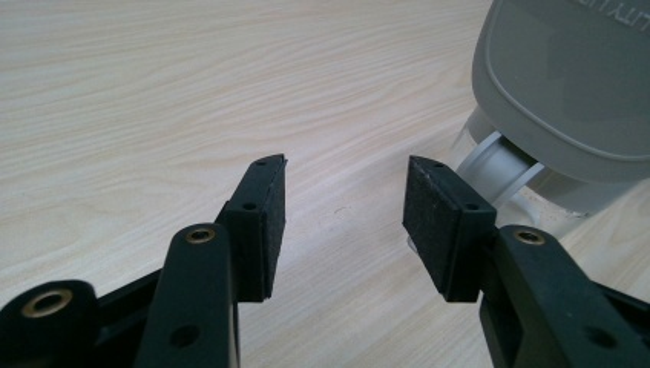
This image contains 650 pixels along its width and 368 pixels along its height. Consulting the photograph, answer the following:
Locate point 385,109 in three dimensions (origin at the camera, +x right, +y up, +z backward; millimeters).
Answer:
(52, 64, -286)

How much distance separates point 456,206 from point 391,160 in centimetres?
16.8

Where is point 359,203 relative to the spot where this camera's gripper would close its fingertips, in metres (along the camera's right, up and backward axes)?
(0.012, -0.010, -0.105)

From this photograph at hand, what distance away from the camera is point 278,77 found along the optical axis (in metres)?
0.290

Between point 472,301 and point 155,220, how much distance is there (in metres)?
0.168

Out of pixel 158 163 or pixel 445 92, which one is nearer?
pixel 158 163

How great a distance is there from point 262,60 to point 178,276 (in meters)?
0.276

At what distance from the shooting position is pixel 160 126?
23.2 cm

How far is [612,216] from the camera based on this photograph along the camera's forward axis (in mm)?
245

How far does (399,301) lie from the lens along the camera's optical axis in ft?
0.587

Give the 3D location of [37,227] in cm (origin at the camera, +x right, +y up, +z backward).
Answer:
(-15.2, -2.3, -17.4)

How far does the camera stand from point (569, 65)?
102mm

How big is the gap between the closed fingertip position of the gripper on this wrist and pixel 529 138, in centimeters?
6.7

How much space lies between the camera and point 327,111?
27.1cm

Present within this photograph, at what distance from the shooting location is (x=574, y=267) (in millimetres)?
64

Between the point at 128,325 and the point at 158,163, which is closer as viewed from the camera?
the point at 128,325

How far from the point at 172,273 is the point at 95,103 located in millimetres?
232

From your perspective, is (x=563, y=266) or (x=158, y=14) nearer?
(x=563, y=266)

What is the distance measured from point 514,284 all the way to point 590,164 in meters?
0.071

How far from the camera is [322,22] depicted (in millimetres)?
371

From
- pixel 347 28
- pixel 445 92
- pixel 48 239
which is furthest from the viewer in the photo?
pixel 347 28

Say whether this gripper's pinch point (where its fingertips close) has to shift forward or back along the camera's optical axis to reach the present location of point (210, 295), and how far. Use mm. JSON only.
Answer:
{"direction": "back", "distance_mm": 53}

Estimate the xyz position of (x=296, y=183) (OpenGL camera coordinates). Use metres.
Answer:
(-0.019, 0.001, -0.219)

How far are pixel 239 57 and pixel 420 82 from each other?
172 mm

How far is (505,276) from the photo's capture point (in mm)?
69

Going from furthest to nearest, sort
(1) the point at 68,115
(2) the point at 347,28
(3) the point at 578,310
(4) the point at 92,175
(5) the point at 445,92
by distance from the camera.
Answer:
(2) the point at 347,28 > (5) the point at 445,92 > (1) the point at 68,115 > (4) the point at 92,175 > (3) the point at 578,310

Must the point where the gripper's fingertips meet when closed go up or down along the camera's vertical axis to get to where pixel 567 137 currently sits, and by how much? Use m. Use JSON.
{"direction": "up", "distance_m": 0.018}
